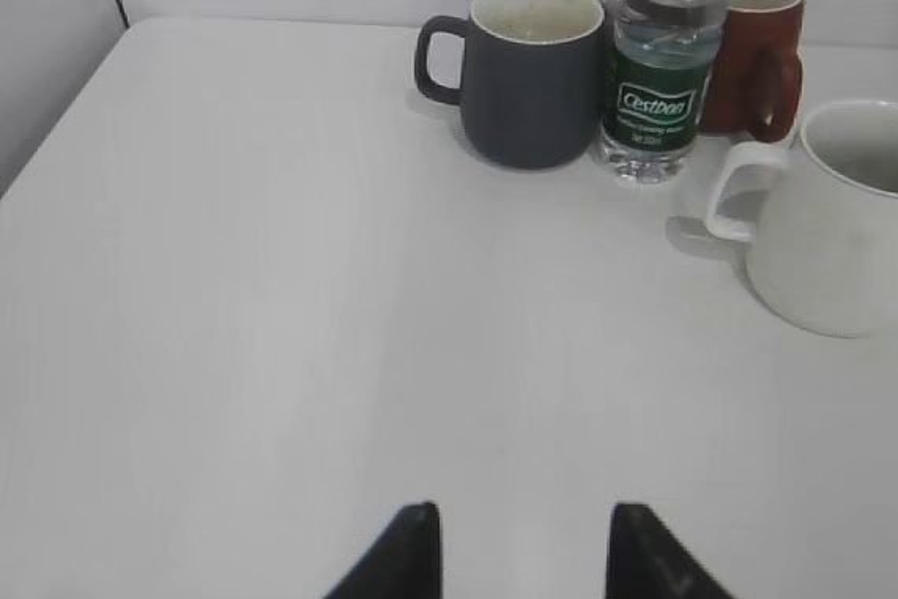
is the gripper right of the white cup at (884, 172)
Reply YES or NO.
NO
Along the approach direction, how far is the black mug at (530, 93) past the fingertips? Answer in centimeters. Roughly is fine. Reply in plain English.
The approach-axis offset between the TCP and the black mug at (530, 93) is 36 cm.
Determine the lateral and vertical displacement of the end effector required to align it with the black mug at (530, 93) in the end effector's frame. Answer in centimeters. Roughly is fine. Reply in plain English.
The alignment correction needed for the black mug at (530, 93) in the gripper's frame is 1 cm right and 5 cm up.
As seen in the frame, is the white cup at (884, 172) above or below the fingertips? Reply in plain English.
In the frame, the white cup at (884, 172) is above the fingertips.
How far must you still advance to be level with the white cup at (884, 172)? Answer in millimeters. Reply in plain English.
The fingertips would draw even with the white cup at (884, 172) after a forward move of 317 mm.
